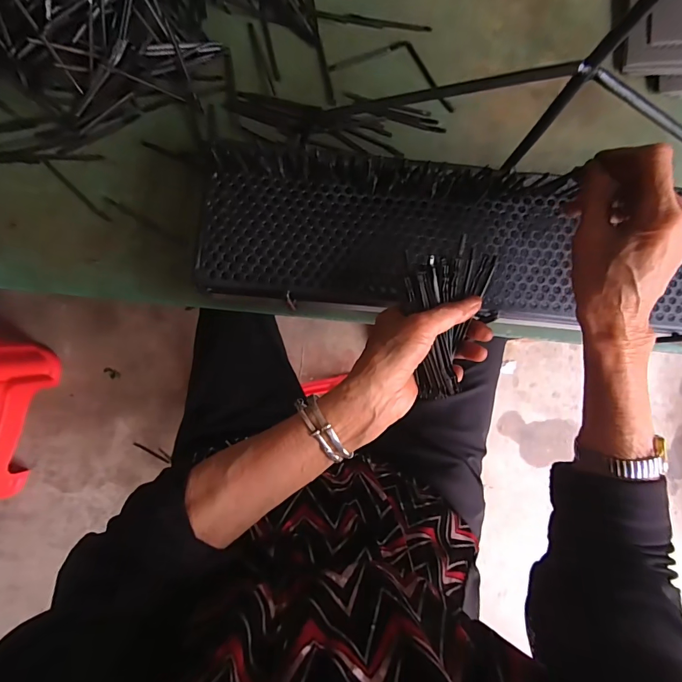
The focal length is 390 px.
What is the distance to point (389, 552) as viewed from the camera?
35.6 centimetres

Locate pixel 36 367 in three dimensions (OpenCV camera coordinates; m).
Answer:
(-0.768, 0.066, 0.987)

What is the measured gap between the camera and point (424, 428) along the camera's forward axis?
1.667ft

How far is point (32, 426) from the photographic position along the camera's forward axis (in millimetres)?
1019

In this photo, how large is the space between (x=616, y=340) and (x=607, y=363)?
2.0 cm

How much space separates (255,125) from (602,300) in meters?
0.426

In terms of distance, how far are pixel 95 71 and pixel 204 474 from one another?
46.9 cm

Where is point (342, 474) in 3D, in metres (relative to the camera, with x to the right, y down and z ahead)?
(0.002, 0.147, 0.430)

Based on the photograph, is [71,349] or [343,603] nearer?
[343,603]

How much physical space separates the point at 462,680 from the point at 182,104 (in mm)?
605

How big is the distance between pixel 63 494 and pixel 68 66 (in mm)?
1003

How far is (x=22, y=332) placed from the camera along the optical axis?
100.9cm

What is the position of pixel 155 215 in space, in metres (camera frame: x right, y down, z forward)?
(-0.221, -0.150, 0.468)

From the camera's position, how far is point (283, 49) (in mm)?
485

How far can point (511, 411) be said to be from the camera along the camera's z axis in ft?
3.546

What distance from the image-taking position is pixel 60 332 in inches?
40.57

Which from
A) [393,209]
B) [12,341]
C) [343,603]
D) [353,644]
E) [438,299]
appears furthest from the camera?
[12,341]

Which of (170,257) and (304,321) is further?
(304,321)

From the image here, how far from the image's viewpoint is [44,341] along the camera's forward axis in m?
1.026

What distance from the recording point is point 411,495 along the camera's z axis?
0.444m

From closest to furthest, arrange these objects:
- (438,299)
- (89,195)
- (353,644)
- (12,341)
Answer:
(353,644) < (438,299) < (89,195) < (12,341)

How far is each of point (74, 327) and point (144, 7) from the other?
2.713 ft

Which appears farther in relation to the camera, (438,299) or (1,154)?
(1,154)
